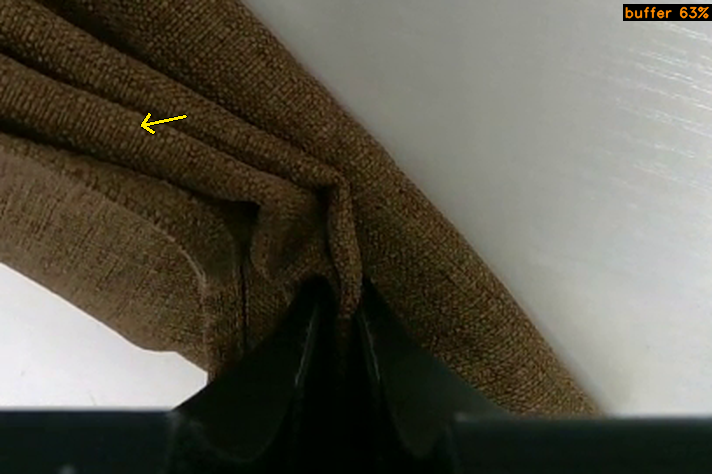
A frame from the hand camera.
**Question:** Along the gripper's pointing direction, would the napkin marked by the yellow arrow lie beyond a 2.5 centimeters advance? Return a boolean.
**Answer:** false

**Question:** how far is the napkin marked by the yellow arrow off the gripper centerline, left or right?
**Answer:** left: 3.6 centimeters

